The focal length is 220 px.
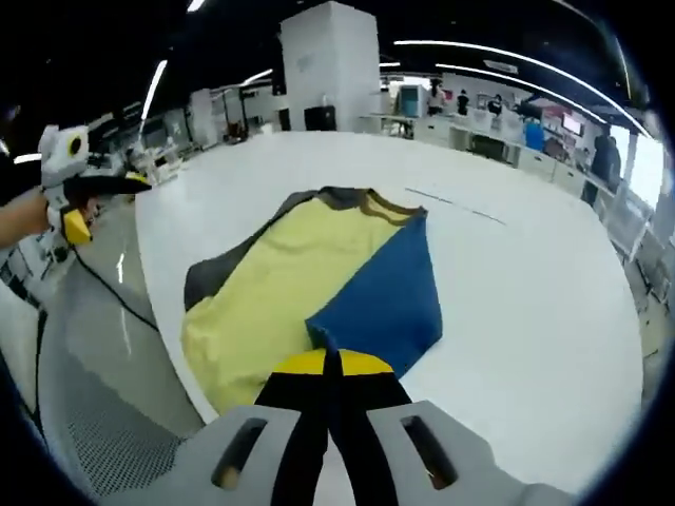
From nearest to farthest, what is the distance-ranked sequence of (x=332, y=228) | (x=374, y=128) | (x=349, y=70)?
(x=332, y=228) < (x=349, y=70) < (x=374, y=128)

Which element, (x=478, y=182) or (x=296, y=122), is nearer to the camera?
(x=478, y=182)

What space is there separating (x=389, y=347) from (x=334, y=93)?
305.3 cm

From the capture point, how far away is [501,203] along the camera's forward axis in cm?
43.6

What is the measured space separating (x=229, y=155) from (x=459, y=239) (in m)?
1.24

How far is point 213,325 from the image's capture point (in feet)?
0.78

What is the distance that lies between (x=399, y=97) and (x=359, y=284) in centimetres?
260.5

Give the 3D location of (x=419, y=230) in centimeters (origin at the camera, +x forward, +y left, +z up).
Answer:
(34.4, -14.1, 3.8)

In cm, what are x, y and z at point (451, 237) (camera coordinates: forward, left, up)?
(35.0, -20.7, 2.8)

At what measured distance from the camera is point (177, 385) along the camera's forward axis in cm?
19.8

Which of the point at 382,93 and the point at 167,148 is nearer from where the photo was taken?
the point at 382,93

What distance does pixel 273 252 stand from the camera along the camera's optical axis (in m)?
0.34

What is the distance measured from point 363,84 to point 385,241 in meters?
3.23

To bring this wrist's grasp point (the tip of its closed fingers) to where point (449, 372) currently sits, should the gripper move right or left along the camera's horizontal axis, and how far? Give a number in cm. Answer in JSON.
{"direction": "right", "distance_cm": 10.7}

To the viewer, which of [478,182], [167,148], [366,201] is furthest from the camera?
[167,148]

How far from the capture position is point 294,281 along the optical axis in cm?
29.5

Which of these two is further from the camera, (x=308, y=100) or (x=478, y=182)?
(x=308, y=100)

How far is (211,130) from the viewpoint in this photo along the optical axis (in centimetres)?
575.7

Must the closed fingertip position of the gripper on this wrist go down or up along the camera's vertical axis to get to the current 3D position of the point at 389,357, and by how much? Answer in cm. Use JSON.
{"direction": "down", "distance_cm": 4.5}

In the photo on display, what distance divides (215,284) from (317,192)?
26.4 centimetres

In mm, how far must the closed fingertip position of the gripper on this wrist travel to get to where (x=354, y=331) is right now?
86

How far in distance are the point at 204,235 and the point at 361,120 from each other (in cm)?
305.7

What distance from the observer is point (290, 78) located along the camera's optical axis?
2573 mm

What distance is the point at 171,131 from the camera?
15.696 ft

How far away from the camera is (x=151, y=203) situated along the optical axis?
0.70 metres

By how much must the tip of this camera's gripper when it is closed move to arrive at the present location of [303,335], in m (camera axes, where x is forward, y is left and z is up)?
(0.103, 0.044, -0.034)

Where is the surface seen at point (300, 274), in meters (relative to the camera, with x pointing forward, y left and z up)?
(0.305, 0.045, -0.029)
